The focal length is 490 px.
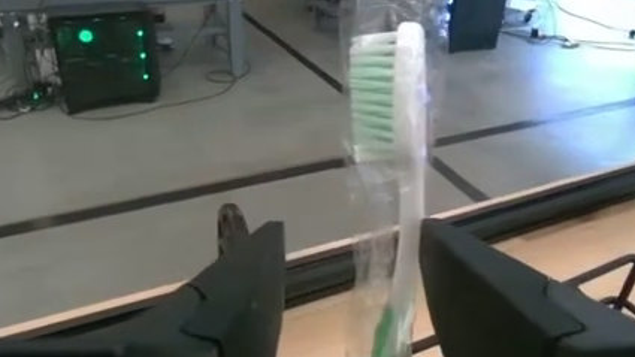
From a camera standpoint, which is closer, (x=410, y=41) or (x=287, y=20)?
(x=410, y=41)

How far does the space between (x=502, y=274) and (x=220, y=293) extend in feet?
0.145

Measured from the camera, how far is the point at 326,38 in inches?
151.30

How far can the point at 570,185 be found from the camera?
390 mm

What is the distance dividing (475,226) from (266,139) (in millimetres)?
2055

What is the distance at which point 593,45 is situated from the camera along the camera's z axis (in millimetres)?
3904

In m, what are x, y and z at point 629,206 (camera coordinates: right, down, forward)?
(0.258, 0.023, 0.400)

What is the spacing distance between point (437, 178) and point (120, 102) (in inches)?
68.30

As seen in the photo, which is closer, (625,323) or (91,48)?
(625,323)

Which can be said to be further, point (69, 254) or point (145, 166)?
point (145, 166)

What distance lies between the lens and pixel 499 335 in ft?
0.240

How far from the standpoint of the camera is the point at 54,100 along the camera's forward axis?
8.641ft

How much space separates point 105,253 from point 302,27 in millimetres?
2950

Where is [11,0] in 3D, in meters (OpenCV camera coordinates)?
(-1.511, -0.877, 2.310)

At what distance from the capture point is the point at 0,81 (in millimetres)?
2833

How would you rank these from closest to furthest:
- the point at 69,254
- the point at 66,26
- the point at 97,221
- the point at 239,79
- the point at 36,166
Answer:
the point at 69,254, the point at 97,221, the point at 36,166, the point at 66,26, the point at 239,79

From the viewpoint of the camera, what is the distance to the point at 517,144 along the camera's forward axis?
7.931 feet

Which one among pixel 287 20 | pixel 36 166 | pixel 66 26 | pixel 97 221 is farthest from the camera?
pixel 287 20

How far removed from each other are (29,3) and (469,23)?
2.877 m

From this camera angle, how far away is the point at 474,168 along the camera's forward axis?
2.197 metres

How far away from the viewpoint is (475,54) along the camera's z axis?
3634mm

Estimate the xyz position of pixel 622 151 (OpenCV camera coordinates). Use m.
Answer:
(1.517, -0.135, 2.396)

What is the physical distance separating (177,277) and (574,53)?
11.659 ft
